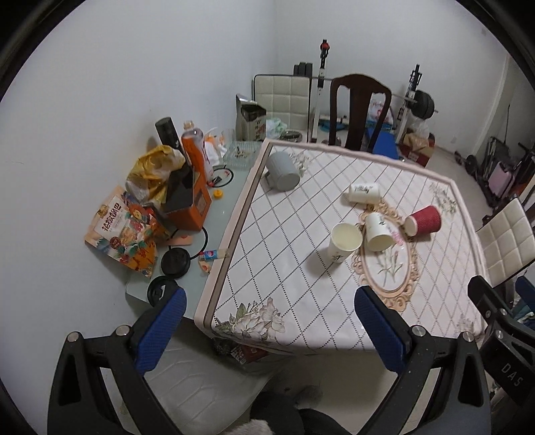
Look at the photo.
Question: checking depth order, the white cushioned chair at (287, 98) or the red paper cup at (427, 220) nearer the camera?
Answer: the red paper cup

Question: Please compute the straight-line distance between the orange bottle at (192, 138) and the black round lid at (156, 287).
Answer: 42.1 centimeters

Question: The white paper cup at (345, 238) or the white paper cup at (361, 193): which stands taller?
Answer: the white paper cup at (345, 238)

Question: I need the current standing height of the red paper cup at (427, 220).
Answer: 7.9 centimeters

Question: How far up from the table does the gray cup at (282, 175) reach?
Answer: 8.3 centimeters

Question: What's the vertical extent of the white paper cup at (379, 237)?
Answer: 7.0 centimeters

